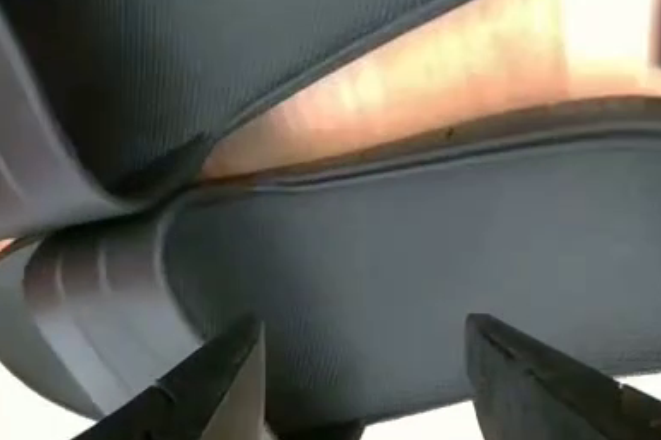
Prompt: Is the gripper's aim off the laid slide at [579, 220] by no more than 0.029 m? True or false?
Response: False

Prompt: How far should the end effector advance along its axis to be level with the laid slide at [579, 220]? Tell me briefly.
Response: 0.057 m along the approach axis.

